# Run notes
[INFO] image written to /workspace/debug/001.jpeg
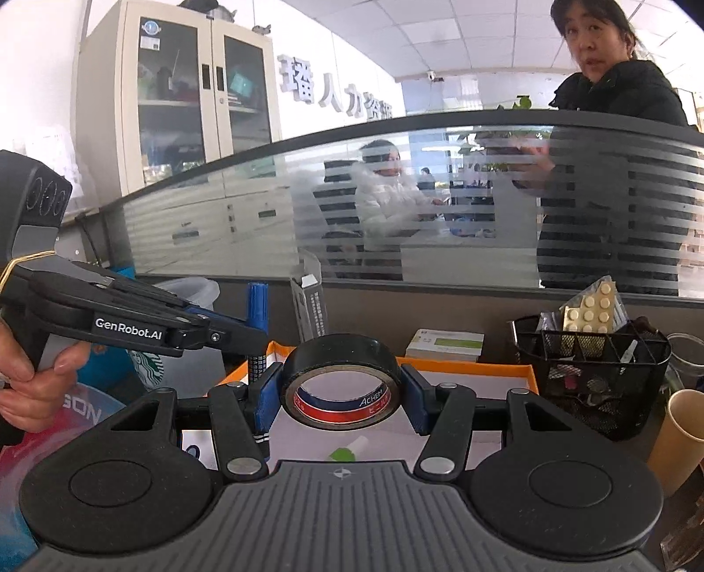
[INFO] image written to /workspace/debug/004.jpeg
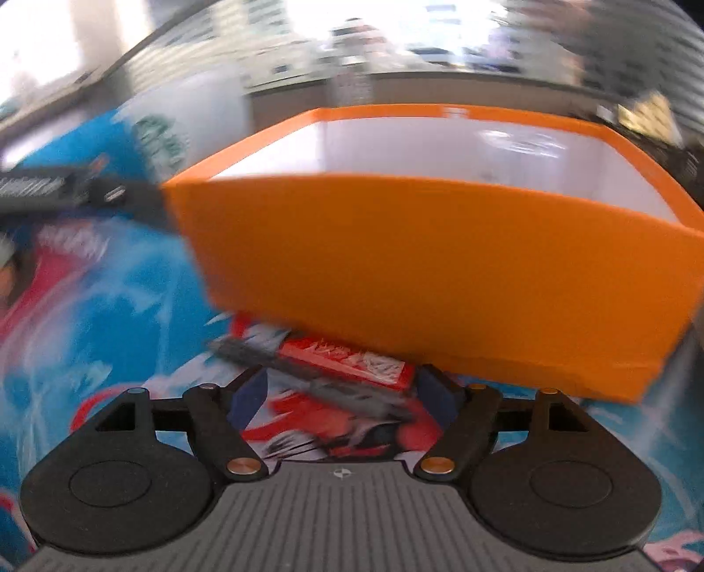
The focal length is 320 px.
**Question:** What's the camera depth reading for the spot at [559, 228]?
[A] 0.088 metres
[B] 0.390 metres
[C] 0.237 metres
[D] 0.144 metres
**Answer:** [A] 0.088 metres

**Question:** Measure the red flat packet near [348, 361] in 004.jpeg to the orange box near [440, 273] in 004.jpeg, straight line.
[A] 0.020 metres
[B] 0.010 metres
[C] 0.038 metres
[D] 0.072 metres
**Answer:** [D] 0.072 metres

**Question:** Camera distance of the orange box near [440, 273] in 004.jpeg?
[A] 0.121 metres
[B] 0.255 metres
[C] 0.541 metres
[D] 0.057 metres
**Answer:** [A] 0.121 metres

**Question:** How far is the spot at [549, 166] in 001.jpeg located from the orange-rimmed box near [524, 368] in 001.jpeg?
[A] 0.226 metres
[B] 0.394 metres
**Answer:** [A] 0.226 metres

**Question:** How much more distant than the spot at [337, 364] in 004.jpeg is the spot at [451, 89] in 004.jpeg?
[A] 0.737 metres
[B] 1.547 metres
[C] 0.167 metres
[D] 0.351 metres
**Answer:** [C] 0.167 metres

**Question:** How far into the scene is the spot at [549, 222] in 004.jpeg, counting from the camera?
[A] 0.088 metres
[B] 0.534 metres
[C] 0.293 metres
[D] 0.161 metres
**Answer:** [A] 0.088 metres

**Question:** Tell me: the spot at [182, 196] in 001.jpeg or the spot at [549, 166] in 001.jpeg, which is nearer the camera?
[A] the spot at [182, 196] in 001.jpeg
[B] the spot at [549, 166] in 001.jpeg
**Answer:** [B] the spot at [549, 166] in 001.jpeg

